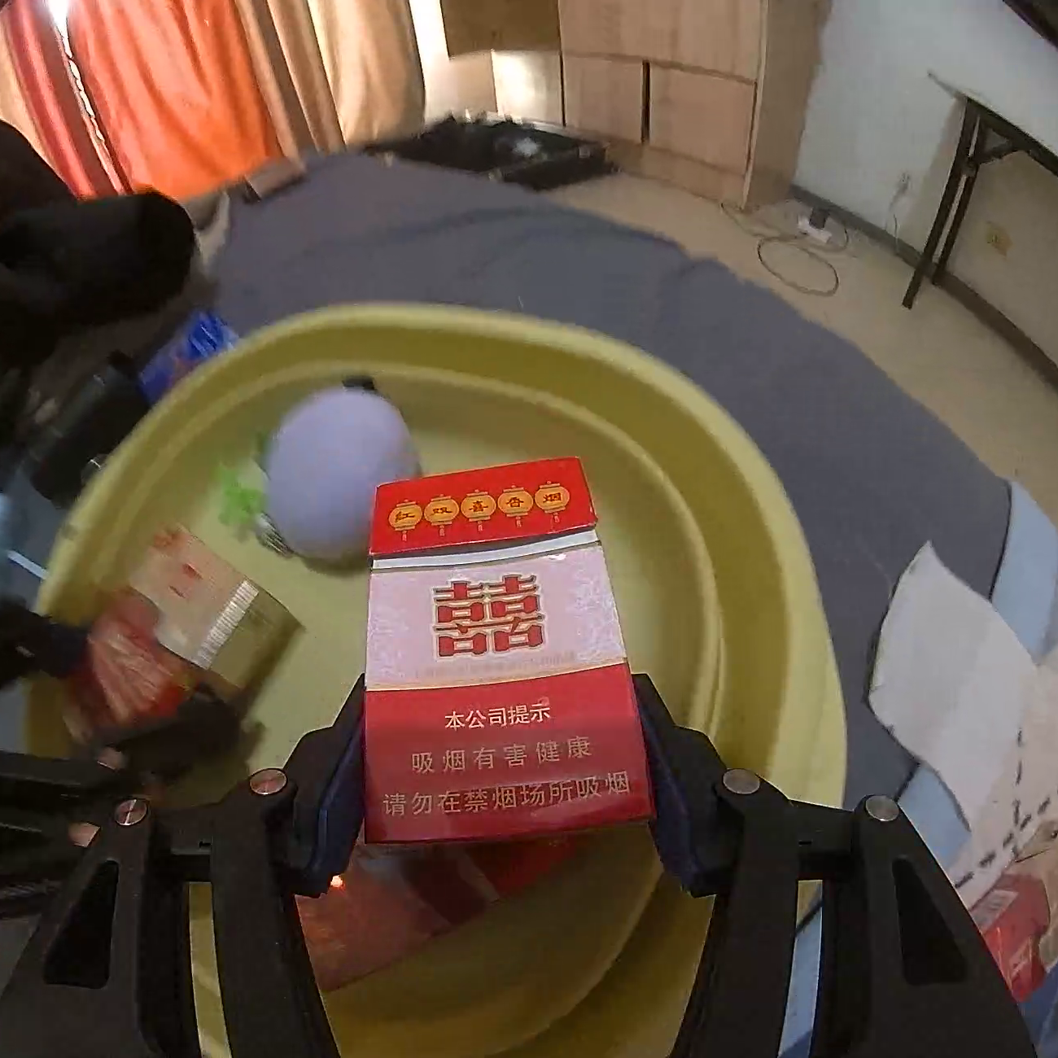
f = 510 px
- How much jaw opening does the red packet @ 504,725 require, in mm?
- The red packet @ 504,725: about 54 millimeters.
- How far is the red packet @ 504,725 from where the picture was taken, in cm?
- About 9.4 centimeters from the camera.
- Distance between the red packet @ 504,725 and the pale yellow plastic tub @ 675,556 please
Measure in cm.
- About 10.1 centimeters apart.
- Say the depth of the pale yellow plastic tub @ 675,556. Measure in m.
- 0.168 meters, roughly.
